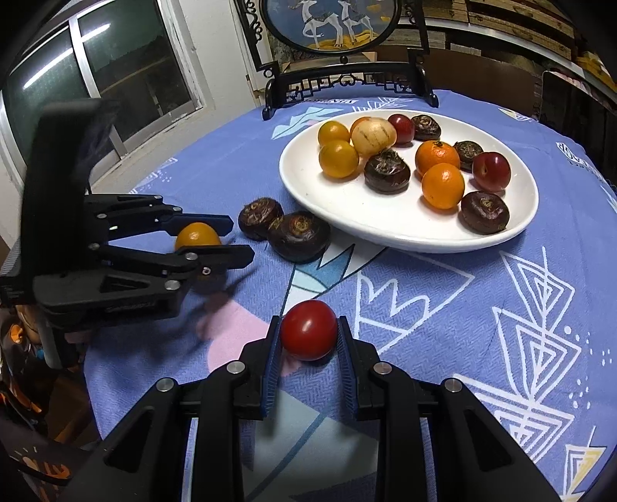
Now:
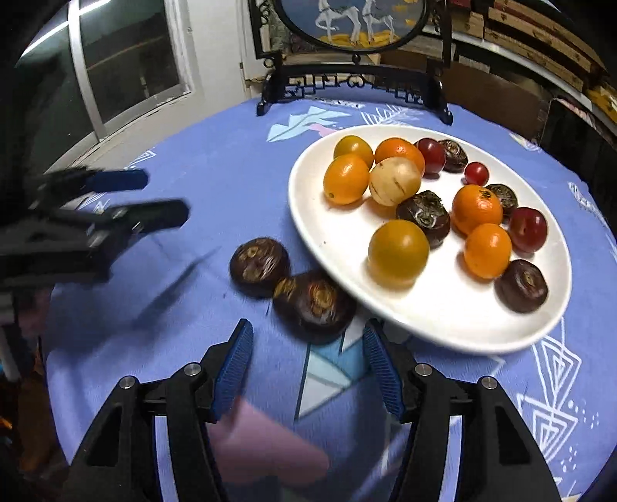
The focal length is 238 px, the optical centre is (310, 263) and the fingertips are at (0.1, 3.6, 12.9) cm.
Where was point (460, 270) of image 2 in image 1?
[422, 207]
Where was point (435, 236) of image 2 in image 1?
[394, 181]
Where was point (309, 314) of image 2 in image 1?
[291, 236]
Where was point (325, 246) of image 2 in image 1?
[308, 196]
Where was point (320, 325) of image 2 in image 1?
[298, 242]
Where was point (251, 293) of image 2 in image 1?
[255, 237]
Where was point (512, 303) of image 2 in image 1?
[474, 226]
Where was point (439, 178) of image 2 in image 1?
[412, 146]
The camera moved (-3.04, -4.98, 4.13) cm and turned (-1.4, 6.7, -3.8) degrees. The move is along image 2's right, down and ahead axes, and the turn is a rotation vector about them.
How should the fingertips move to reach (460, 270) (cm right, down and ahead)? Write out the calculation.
In image 1: (422, 207)
Lens distortion: too large to triangulate
Depth by eye ≈ 14.3 cm
Right of the camera ≈ 10.5 cm
Down from the camera ≈ 0.5 cm
From the fingertips = (right, down, depth) − fingertips = (10.5, 0.5, 14.3) − (0.1, 3.6, 12.9) = (10.4, -3.1, 1.4) cm
Is that point where the fingertips would close? no
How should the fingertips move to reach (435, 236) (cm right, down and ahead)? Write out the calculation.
In image 1: (394, 181)
Lens distortion: large, but it mostly cancels out here
Without the rotation = (394, 181) rotated by (1.4, -6.7, 3.8) degrees = (370, 182)
Shift in x = 370 − 435 = -65 px
Pixels from centre = 370 − 310 = 60 px
Depth = (focal length × move right − pixels from centre × move ahead) ÷ shift = (238 × (-3.04) − 60 × 4.13) ÷ (-65) = (-723.52 − 247.8) ÷ (-65) = -971.32 ÷ (-65) = 14.9 cm
Right of the camera ≈ 8.7 cm
Down from the camera ≈ -1.8 cm
From the fingertips = (right, down, depth) − fingertips = (8.7, -1.8, 14.9) − (0.1, 3.6, 12.9) = (8.6, -5.4, 2.0) cm
Is that point where the fingertips would close? no
